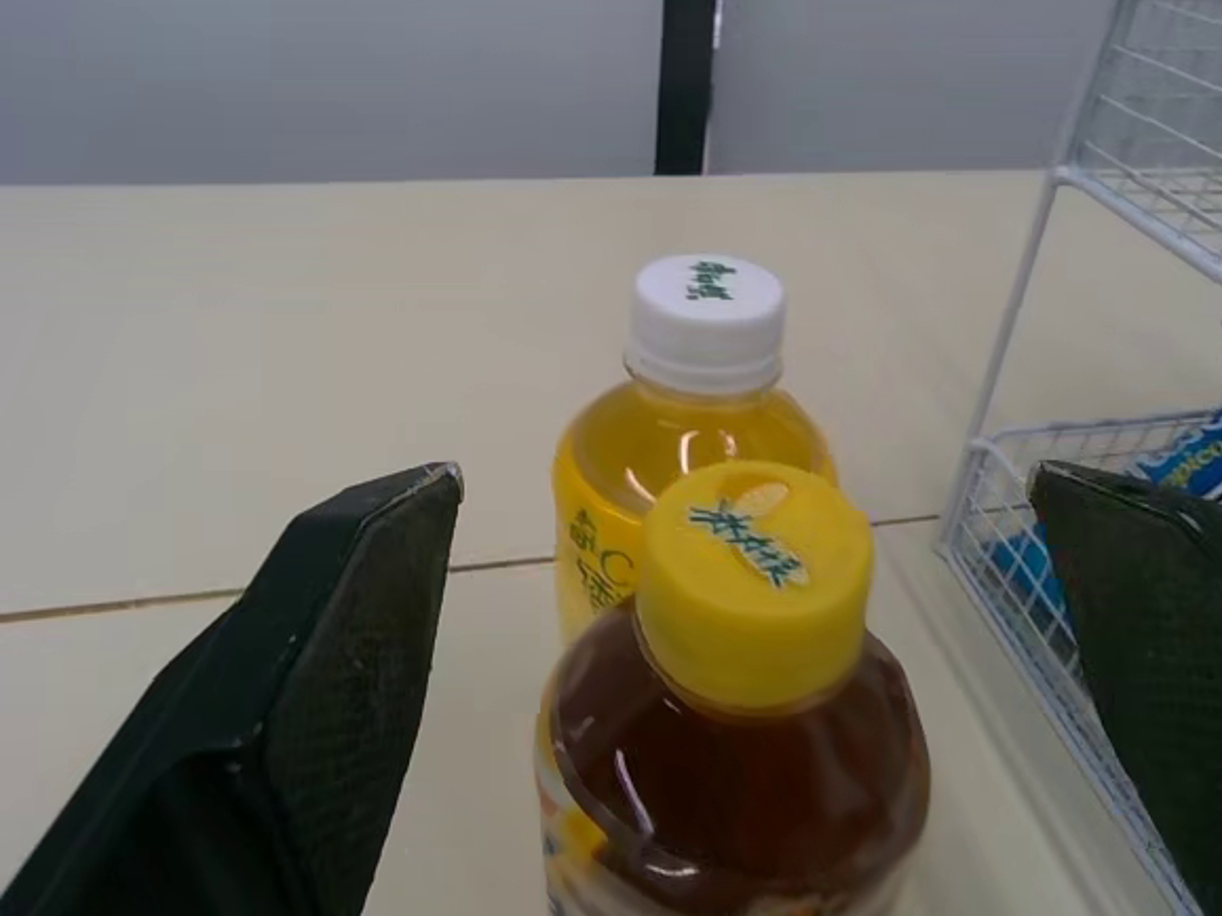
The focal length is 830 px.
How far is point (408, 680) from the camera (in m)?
0.082
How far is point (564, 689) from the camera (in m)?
0.115
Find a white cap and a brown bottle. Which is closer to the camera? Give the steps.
White cap: at (705, 326), depth ≈ 15.0 cm
Brown bottle: at (733, 756), depth ≈ 10.0 cm
Compare the depths: 10.0 < 15.0
Closer: brown bottle
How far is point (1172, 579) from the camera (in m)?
0.075
